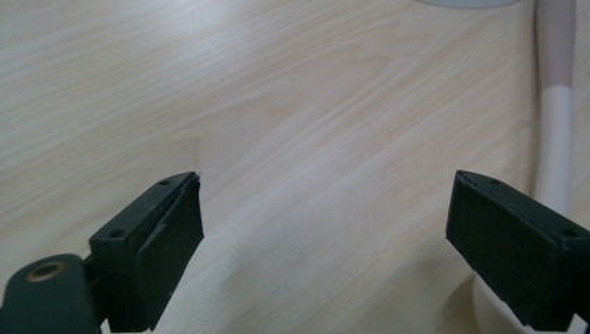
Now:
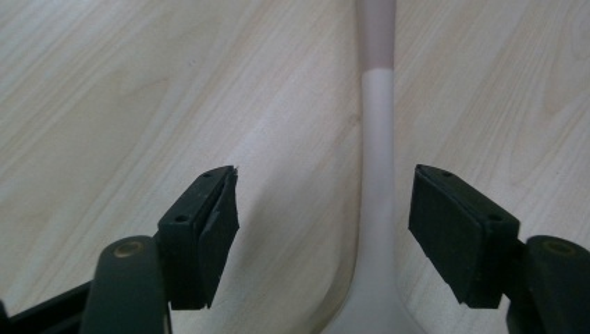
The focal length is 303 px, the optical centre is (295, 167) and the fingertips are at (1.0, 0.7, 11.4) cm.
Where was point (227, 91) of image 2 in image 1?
[430, 78]
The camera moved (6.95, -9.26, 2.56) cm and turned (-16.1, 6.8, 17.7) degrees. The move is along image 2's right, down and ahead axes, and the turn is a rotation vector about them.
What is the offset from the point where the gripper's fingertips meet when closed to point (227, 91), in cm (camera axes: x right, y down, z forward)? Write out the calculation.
Same point in image 1: (430, 78)
Lens distortion: small
Without the rotation = (430, 78) rotated by (16.1, -6.8, -17.7) degrees = (356, -56)
Shift in y = -56 - 91 = -147 px
Pixels from centre = -56 - 167 = -223 px
Depth = (focal length * move down - pixels from centre * move ahead) / shift = (303 * (-9.26) - (-223) * 2.56) / (-147) = (-2805.78 - (-570.88)) / (-147) = -2234.9 / (-147) = 15.2 cm
Right of the camera = (x - centre x) * depth / focal length = (227 - 295) * 15.2 / 303 = -3.4 cm
Down from the camera = (y - centre y) * depth / focal length = (91 - 167) * 15.2 / 303 = -3.8 cm
Offset = (right, down, depth) - fingertips = (-3.4, -3.8, 15.2) - (1.0, 0.7, 11.4) = (-4.4, -4.5, 3.8) cm
Is that point where the fingertips would close? no
